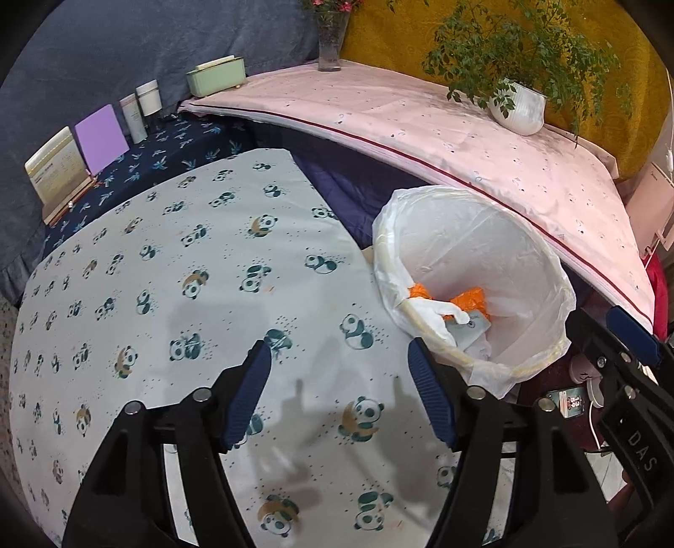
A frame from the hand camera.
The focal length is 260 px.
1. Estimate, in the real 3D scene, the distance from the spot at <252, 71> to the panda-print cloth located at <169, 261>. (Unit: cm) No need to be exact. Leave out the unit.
100
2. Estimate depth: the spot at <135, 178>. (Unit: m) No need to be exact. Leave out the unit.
0.46
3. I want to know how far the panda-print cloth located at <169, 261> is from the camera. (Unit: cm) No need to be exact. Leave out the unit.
26
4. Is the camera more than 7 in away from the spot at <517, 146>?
Yes
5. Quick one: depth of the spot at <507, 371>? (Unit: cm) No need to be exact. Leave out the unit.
17
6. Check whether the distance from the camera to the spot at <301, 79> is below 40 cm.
No
